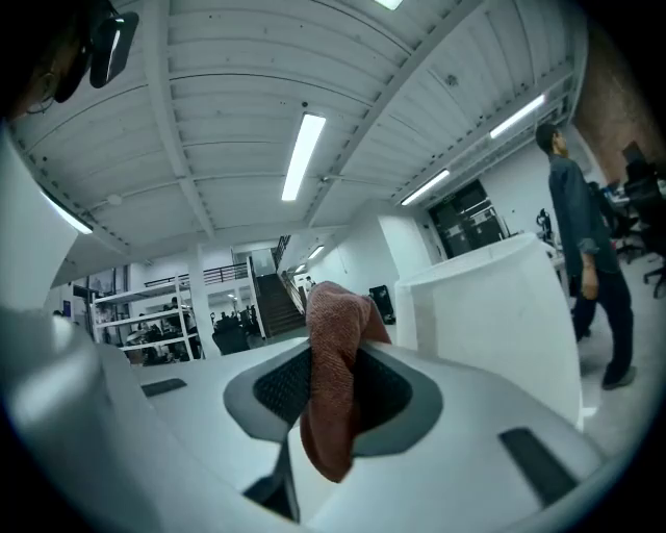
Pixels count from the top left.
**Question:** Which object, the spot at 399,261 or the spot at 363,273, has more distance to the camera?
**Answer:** the spot at 363,273

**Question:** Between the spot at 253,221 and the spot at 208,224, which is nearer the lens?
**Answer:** the spot at 208,224

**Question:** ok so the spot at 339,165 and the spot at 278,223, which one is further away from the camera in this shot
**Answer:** the spot at 278,223

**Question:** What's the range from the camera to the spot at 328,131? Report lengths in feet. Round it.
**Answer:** 5 feet

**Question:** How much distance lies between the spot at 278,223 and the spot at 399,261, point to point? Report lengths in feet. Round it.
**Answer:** 8 feet

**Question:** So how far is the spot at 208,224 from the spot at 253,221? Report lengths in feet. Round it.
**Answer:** 3 feet

